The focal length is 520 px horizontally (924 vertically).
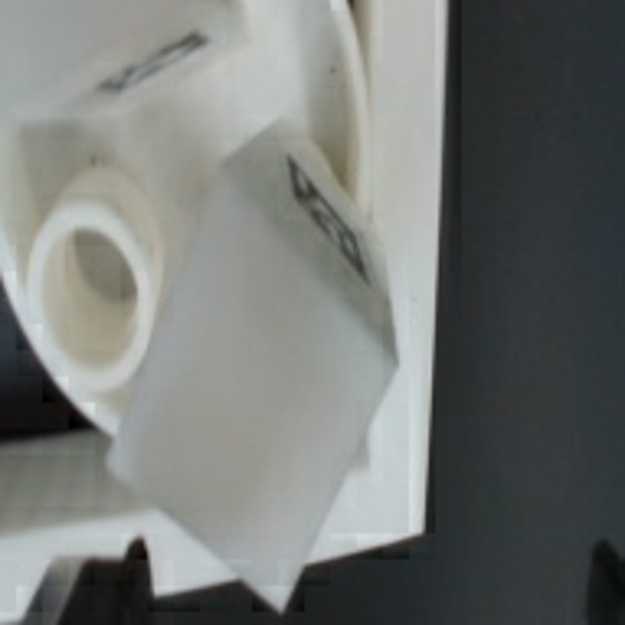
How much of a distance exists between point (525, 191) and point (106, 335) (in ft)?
0.47

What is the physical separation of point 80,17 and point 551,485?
0.688 ft

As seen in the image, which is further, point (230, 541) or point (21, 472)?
point (21, 472)

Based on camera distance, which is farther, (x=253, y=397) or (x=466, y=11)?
(x=466, y=11)

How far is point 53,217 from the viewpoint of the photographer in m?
0.14

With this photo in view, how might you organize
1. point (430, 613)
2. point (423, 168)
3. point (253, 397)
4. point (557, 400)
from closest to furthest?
point (253, 397) < point (423, 168) < point (557, 400) < point (430, 613)

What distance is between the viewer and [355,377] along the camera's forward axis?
0.285ft

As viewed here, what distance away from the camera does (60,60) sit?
7.1cm

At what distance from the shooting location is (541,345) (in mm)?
199

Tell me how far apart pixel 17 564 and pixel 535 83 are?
18.8 cm

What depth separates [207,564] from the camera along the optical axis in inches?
6.77

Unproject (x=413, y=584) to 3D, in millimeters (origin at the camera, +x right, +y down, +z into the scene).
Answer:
(45, 67, 225)

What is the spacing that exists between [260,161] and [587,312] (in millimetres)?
158

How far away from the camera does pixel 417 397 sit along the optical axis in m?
0.17

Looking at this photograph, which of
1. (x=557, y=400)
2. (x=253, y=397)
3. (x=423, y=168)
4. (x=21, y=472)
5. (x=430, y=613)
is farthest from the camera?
(x=430, y=613)

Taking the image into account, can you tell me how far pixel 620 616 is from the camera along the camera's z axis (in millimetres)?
73

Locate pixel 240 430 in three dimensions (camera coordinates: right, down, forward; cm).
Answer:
(-1.2, 1.1, 8.7)

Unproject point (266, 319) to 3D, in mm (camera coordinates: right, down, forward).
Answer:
(-7, 1, 83)

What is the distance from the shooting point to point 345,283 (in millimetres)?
91

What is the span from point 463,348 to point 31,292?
0.14m

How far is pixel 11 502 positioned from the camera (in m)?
0.17

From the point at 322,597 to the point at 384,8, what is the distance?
14.4 centimetres

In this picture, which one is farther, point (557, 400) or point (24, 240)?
point (557, 400)
